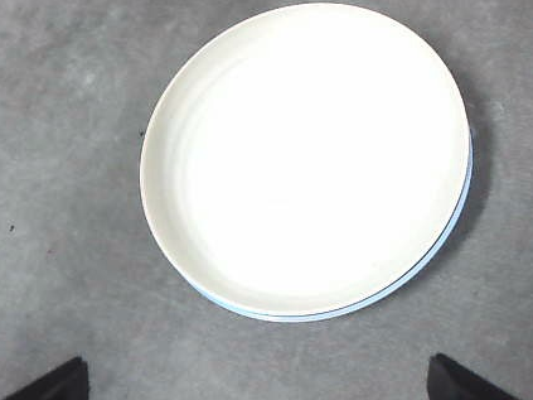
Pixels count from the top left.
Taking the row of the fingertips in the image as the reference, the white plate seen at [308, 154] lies above it.
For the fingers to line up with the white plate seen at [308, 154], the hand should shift 0.03 meters to the right.
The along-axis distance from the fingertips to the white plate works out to 0.27 meters.
